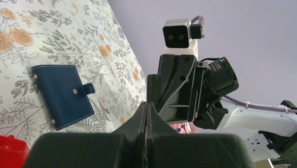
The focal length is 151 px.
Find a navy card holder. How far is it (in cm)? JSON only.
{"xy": [63, 95], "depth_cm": 24.5}
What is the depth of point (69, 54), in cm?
31.7
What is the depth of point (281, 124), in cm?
34.0
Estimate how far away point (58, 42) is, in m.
0.304
